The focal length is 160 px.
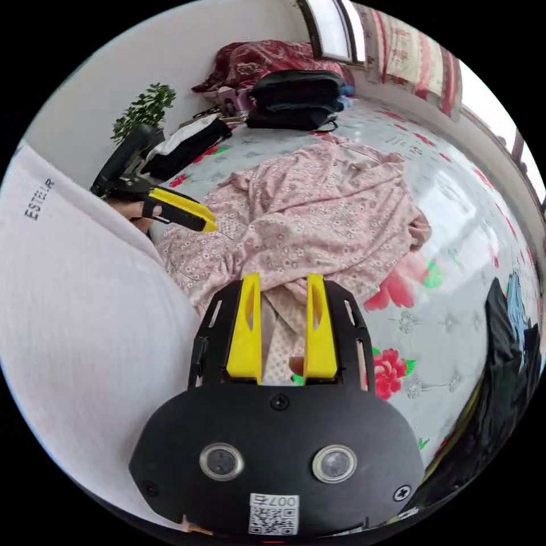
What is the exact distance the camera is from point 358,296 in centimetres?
22.5

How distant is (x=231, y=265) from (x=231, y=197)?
20.0 cm

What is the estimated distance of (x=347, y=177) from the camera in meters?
0.34

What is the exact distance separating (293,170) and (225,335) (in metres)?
0.43

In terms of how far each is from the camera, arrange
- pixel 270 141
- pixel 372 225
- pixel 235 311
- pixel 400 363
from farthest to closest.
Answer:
pixel 270 141
pixel 372 225
pixel 400 363
pixel 235 311

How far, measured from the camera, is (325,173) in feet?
1.13

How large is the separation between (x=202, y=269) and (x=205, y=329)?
0.24 m

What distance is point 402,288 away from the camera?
0.733 ft

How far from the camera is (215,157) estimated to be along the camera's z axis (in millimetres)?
470

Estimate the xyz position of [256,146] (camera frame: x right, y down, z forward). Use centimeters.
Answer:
(-6.0, -47.7, 45.2)

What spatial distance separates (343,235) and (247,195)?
24.7cm

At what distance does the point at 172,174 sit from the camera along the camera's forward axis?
46.3cm

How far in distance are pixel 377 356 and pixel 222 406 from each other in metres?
0.25

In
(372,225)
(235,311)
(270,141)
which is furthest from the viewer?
(270,141)

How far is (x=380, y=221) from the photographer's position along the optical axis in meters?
0.27

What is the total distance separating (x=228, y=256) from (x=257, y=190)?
0.19 m

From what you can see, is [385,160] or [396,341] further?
[385,160]

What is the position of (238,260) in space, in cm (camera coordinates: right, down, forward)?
(-6.5, -3.4, 28.3)

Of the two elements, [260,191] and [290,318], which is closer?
[290,318]

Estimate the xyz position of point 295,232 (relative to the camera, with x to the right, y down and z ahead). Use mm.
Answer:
(36, -77, 251)

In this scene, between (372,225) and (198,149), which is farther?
(198,149)

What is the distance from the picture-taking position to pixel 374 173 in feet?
1.07

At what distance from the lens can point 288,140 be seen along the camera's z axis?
1.466 feet
